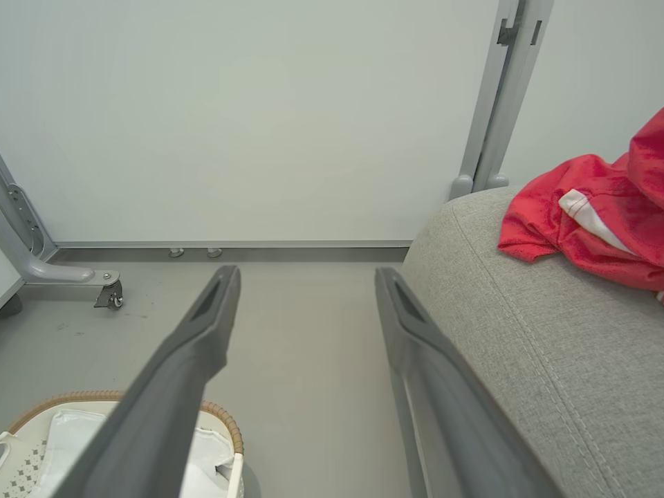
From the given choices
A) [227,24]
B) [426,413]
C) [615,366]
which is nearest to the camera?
[426,413]

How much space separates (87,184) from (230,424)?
0.61 m

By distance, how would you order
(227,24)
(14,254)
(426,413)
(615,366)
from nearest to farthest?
(426,413)
(615,366)
(227,24)
(14,254)

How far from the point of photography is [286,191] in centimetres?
70.0

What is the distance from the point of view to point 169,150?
2.086 ft

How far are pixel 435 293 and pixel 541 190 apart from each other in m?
0.14

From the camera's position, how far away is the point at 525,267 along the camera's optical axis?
0.31 m

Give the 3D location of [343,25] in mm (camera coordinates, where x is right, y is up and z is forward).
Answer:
(18, 355, 534)

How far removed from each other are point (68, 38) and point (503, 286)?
733 mm

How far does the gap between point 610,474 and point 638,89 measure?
682 mm

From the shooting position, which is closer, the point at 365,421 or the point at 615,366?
the point at 615,366

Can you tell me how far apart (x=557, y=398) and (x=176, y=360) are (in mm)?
251

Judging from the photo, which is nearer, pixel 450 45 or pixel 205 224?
pixel 450 45

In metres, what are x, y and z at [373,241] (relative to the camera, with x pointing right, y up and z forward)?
(0.094, 0.018, 0.785)

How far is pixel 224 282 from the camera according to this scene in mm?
97

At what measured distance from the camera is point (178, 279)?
77.8cm

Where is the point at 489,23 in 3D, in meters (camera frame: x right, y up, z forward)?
(0.247, 0.355, 0.546)

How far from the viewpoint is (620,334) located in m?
0.24

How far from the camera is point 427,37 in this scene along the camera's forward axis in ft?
1.81

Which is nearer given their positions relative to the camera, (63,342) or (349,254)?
(63,342)

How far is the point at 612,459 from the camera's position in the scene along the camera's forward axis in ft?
0.64

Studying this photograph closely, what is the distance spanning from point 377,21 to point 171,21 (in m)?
0.33

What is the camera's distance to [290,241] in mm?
778
